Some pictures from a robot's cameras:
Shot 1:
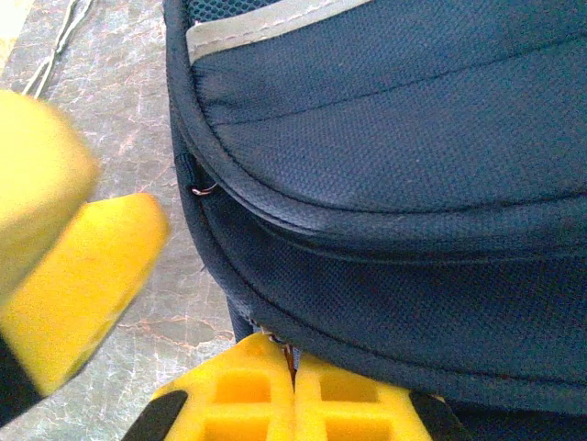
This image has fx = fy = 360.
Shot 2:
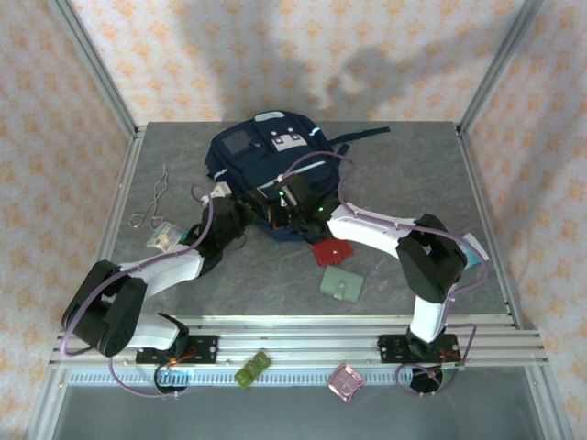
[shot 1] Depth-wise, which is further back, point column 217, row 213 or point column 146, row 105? point column 146, row 105
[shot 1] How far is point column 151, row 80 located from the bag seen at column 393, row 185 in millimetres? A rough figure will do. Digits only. 287
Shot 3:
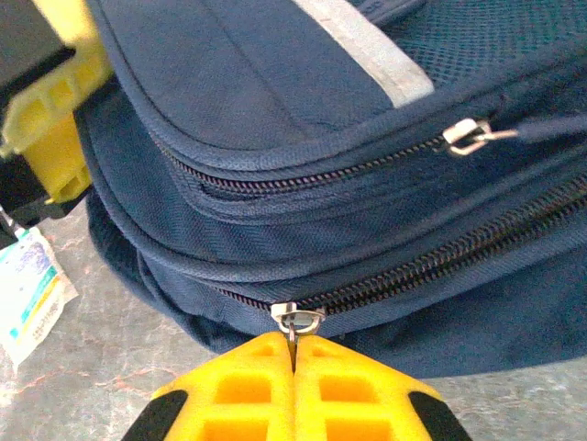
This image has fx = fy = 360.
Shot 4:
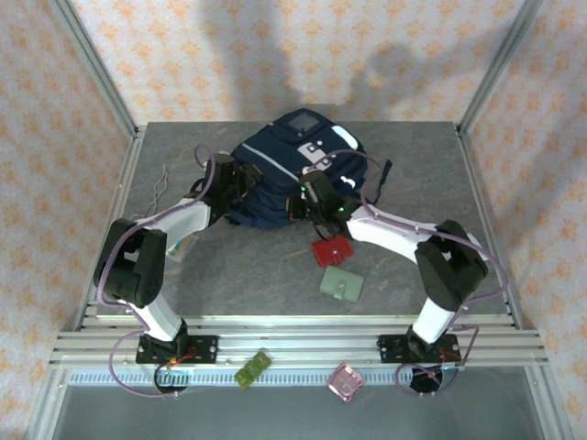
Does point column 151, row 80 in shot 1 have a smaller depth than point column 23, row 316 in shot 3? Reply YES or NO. YES.
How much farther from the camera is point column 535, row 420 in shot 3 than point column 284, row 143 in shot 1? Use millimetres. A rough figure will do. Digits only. 85
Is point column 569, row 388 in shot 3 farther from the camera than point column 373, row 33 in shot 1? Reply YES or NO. YES.
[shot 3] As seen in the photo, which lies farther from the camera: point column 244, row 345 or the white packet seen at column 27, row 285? white packet seen at column 27, row 285
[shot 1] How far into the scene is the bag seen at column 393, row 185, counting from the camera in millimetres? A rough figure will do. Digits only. 63
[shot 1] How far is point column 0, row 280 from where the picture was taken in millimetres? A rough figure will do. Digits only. 45
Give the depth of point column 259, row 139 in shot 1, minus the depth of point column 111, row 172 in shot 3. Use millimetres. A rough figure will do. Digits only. -68
